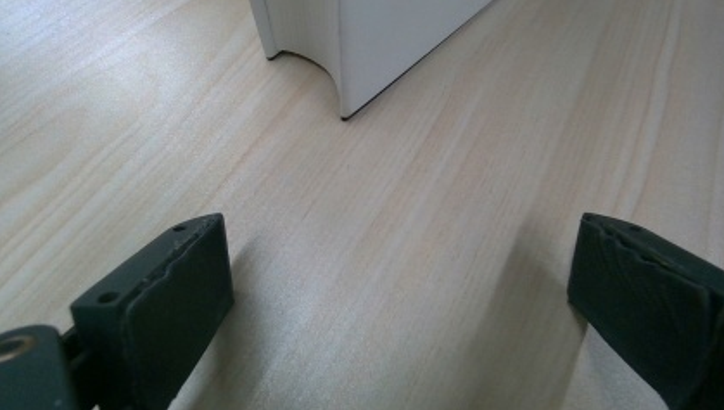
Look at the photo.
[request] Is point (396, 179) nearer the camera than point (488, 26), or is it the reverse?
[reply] Point (396, 179).
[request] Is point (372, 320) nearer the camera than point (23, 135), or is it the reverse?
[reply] Point (372, 320).
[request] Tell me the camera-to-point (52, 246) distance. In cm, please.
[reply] 10.5cm.
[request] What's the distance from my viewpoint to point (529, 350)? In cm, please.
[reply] 9.3cm.
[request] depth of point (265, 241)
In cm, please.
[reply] 10.7cm.
